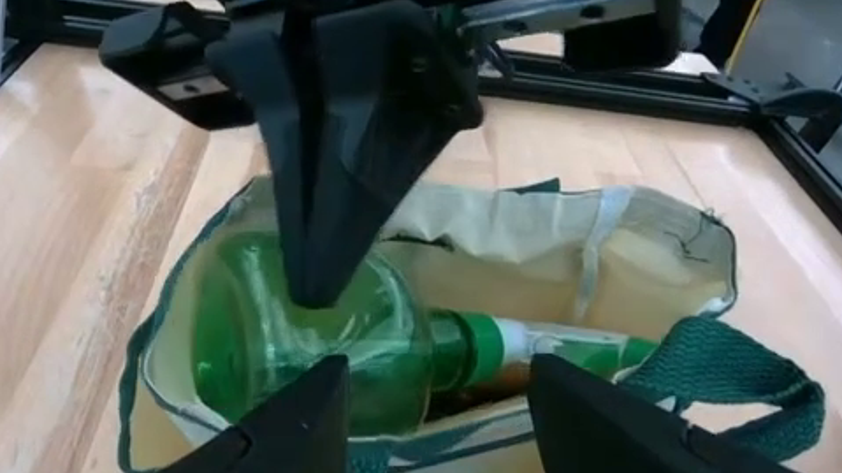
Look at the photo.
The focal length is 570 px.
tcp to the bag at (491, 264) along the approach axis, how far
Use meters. The fingertips would draw even with the bag at (491, 264) after a forward move of 0.137 m.
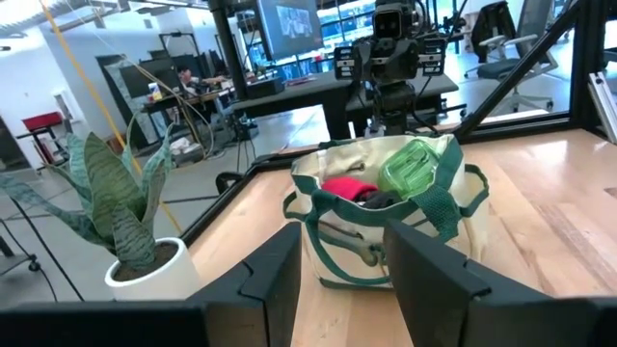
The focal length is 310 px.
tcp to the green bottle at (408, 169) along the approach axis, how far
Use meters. The fingertips would draw even with the green bottle at (408, 169) after a forward move of 0.203 m.
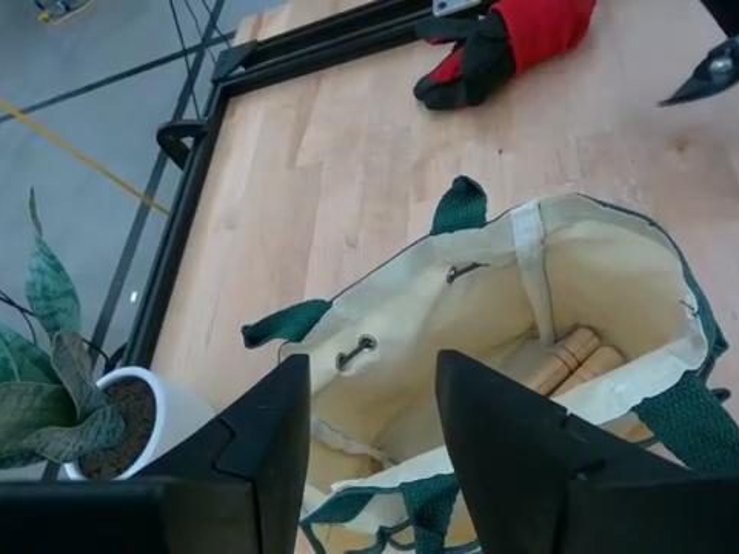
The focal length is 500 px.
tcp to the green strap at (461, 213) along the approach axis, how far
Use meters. The fingertips would draw even with the green strap at (461, 213) after a forward move of 0.141 m.
